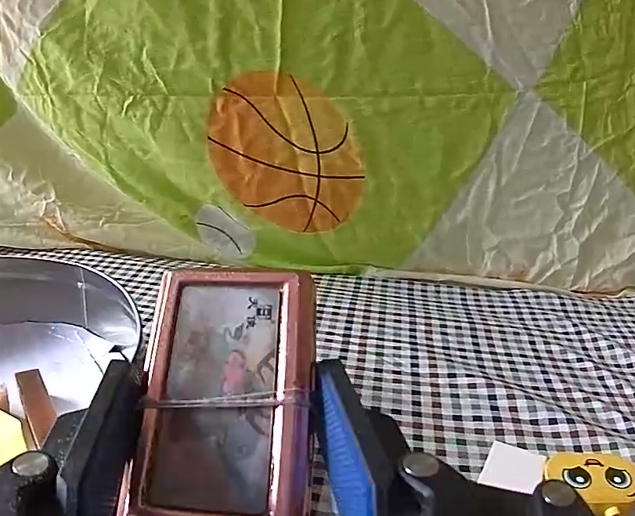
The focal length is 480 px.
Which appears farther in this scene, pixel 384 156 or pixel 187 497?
pixel 384 156

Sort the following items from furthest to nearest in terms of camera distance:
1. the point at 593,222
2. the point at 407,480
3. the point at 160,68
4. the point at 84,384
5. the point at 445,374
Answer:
the point at 593,222
the point at 160,68
the point at 445,374
the point at 84,384
the point at 407,480

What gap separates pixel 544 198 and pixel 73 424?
1.594 ft

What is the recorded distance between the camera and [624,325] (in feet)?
1.375

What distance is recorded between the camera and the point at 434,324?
42.3 cm

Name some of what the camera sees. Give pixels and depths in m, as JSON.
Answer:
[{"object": "tin", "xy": [60, 287], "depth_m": 0.322}, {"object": "checkered tablecloth", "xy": [569, 374], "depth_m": 0.347}, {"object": "white card", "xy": [510, 467], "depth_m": 0.207}]

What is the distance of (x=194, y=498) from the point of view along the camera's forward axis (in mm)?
94

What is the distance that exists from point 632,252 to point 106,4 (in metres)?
0.630

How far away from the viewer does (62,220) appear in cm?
50.8

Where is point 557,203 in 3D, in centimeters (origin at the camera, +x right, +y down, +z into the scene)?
(25.7, -5.4, 46.3)

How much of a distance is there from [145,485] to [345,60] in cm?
41.2

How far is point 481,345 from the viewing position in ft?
1.280

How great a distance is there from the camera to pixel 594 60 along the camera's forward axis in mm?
413

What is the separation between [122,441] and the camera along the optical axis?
0.090m

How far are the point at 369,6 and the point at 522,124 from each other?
0.614 ft

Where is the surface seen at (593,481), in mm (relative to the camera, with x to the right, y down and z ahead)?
(143, 108, 192)

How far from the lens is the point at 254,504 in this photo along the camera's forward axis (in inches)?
3.68
